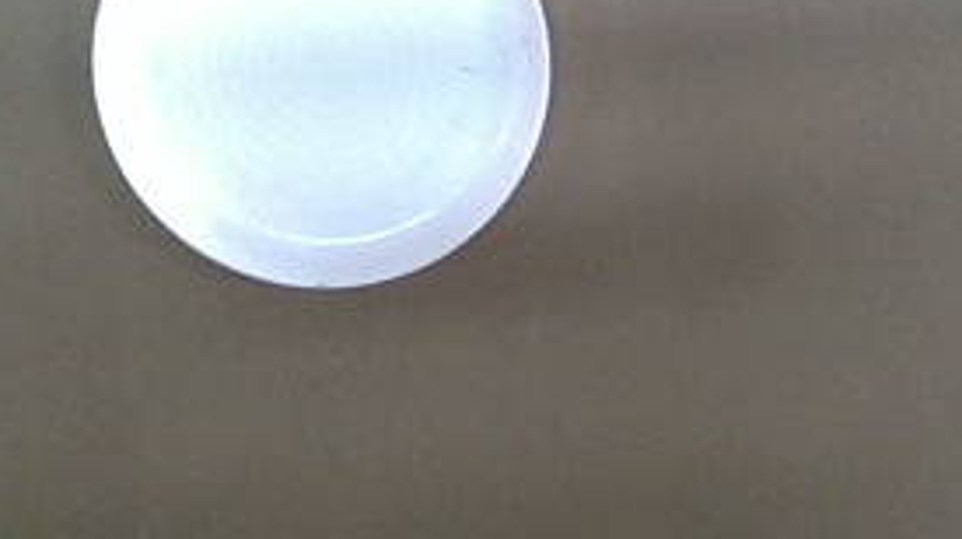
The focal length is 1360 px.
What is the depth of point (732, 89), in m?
0.575
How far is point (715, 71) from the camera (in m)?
0.573
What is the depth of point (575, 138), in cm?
57.8
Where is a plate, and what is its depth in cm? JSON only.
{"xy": [316, 57], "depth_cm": 56.4}
